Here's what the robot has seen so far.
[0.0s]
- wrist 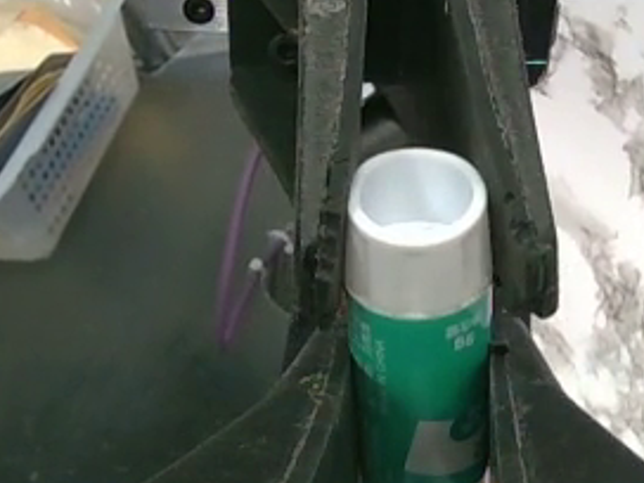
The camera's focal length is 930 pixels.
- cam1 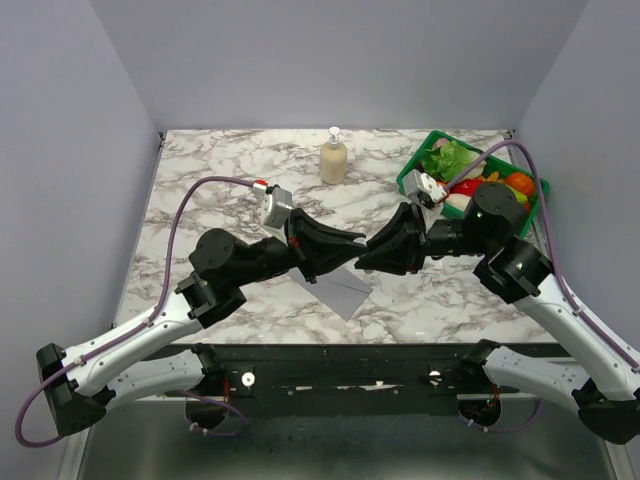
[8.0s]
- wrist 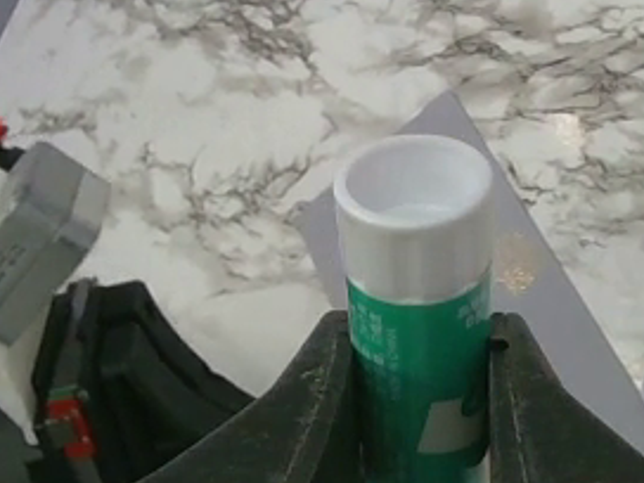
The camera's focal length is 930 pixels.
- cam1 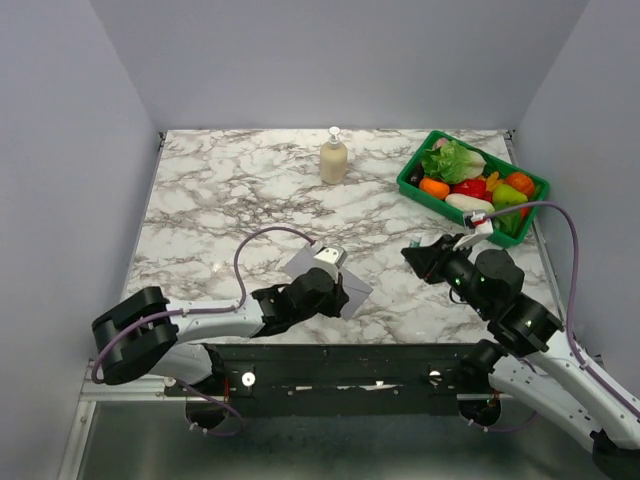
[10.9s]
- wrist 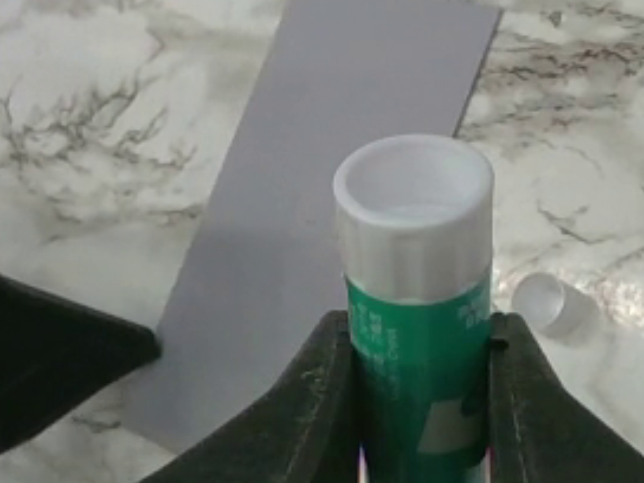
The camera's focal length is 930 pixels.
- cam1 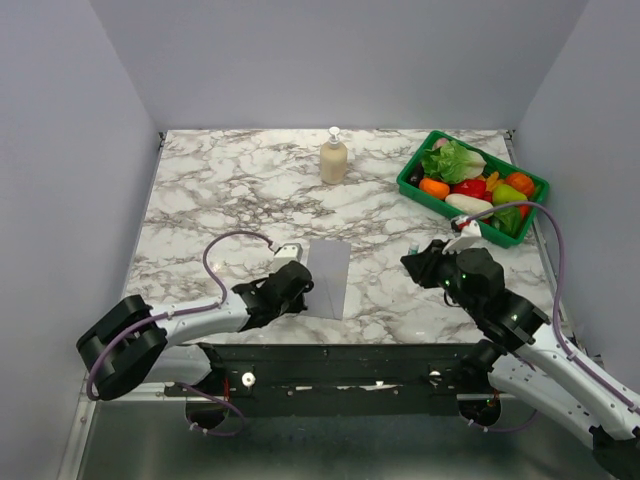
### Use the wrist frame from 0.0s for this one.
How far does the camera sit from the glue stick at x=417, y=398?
Roughly 0.123 metres.

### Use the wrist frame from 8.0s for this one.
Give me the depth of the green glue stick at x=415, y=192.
Roughly 0.113 metres.

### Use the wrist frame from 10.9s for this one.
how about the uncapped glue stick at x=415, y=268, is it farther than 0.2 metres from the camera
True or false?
False.

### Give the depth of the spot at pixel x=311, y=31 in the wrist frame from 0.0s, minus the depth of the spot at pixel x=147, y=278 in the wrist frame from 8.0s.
-0.453 metres.

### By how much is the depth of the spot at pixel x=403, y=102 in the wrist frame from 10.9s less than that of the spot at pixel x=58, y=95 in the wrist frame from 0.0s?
0.313 metres.

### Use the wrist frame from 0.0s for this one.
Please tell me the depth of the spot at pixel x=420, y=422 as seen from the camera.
Roughly 0.126 metres.

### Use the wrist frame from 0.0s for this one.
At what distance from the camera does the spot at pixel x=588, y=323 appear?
Roughly 0.566 metres.

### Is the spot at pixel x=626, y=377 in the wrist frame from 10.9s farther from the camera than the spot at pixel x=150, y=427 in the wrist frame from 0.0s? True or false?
False.

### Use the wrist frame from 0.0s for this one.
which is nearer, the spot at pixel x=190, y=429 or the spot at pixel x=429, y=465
The spot at pixel x=429, y=465.

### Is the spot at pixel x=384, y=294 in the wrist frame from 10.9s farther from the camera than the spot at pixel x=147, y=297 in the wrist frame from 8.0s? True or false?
False.

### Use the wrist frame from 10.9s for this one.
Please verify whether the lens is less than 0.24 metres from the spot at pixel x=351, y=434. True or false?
True.

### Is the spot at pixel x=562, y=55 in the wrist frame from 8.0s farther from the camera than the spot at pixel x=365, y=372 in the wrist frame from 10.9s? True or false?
True.

